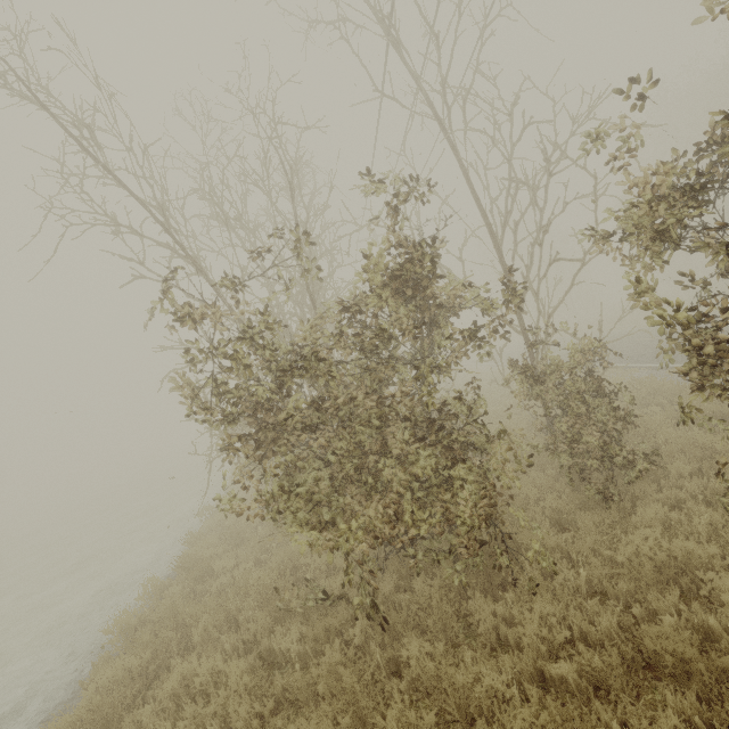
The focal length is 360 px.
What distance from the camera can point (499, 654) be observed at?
4.09 m

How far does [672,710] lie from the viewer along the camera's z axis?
122 inches

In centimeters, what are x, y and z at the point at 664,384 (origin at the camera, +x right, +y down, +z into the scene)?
(826, 55, 1003)

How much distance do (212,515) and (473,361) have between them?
27636 millimetres

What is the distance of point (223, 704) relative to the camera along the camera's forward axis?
4512 mm

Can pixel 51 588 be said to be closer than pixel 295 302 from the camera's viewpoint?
No

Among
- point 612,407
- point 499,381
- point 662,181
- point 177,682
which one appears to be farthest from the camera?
point 499,381

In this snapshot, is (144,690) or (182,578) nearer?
(144,690)

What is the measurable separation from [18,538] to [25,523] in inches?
281

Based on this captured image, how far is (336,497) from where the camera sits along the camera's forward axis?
4559 mm

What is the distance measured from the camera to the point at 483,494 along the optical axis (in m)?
4.20

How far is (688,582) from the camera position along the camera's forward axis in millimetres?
4312

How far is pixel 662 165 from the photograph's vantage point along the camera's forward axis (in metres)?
3.38

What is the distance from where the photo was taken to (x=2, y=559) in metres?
19.7

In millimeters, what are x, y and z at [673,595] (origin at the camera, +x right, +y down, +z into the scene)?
(3414, 2546, 4023)

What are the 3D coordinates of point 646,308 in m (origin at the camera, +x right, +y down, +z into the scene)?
(2.59, -0.52, 3.35)

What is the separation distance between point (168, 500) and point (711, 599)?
23013 mm

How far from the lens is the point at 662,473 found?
657 centimetres

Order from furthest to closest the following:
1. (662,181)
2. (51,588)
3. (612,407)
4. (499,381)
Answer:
(499,381) > (51,588) > (612,407) > (662,181)

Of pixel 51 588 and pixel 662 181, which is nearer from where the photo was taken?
pixel 662 181

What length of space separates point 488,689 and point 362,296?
4.83m

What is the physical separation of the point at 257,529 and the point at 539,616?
8058mm

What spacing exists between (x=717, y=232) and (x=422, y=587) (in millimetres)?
5648
